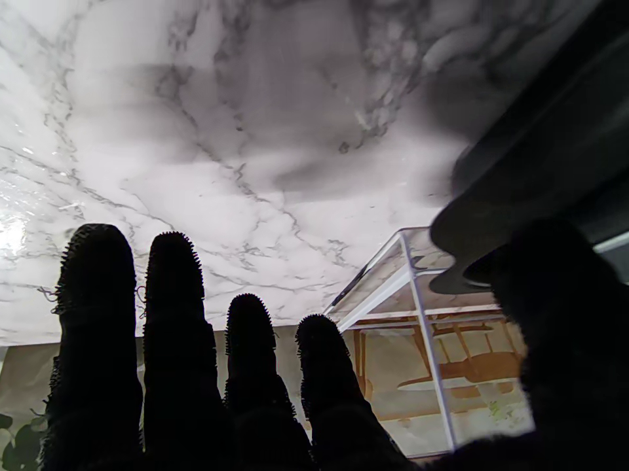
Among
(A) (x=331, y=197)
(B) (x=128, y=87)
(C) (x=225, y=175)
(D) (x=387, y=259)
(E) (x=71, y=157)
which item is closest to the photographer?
(B) (x=128, y=87)

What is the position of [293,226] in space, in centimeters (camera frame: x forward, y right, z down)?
(23.6, -1.5, -0.6)

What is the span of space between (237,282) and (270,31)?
0.806 feet

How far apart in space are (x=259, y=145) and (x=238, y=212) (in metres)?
0.06

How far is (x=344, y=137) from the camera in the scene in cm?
16.2

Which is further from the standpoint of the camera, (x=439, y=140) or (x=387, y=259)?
(x=387, y=259)

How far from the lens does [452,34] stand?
0.12m

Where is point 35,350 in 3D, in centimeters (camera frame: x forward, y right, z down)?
(65.9, -56.7, 23.5)

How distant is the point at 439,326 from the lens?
33.80 inches

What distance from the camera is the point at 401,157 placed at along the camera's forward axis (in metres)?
0.18

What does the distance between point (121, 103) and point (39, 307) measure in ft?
0.97

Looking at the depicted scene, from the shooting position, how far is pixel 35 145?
13.4 cm

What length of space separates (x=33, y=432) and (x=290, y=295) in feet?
1.92

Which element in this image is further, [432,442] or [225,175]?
[432,442]

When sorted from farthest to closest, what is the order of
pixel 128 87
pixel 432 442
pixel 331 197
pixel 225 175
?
pixel 432 442 → pixel 331 197 → pixel 225 175 → pixel 128 87

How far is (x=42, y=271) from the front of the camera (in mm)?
245

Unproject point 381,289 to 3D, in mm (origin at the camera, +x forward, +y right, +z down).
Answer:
(311, 55, 46)

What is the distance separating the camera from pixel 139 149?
0.15 metres

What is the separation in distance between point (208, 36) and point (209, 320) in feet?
1.27

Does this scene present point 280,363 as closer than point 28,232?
No

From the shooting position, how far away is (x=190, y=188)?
0.589ft

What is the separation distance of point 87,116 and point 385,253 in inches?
9.16

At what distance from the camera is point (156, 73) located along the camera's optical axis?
0.380 feet
